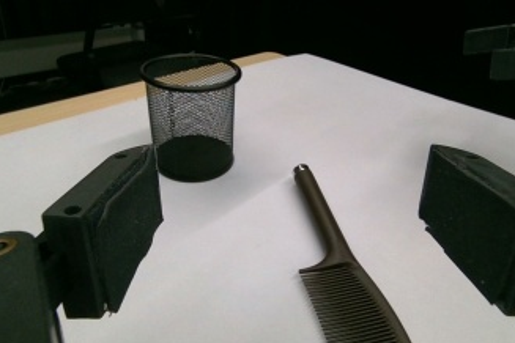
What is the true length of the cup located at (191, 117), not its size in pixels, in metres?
around 0.126 metres
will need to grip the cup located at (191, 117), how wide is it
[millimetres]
Just about 75 millimetres.
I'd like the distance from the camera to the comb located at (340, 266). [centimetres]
About 24.9 centimetres from the camera.
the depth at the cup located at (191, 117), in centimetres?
Close to 29.3 centimetres.
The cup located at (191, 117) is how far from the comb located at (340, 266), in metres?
Around 0.171 metres.
